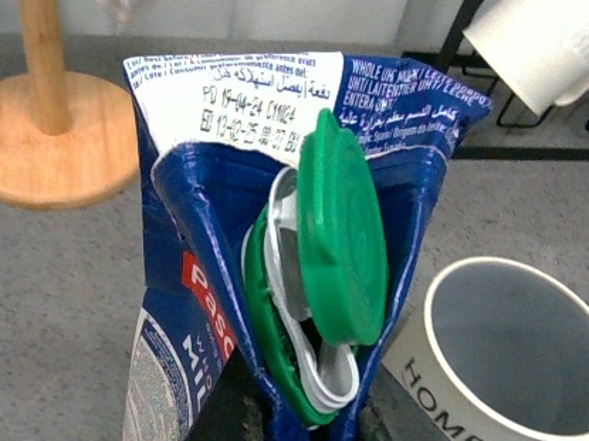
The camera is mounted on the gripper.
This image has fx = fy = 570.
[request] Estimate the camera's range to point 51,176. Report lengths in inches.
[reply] About 13.6 inches
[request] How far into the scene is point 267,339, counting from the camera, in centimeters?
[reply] About 7.4 centimeters
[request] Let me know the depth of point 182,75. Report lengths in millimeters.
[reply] About 92 millimeters
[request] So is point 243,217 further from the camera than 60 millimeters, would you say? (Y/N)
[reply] Y
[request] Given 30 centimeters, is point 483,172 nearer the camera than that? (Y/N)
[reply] N
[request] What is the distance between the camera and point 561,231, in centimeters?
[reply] About 43.8 centimeters
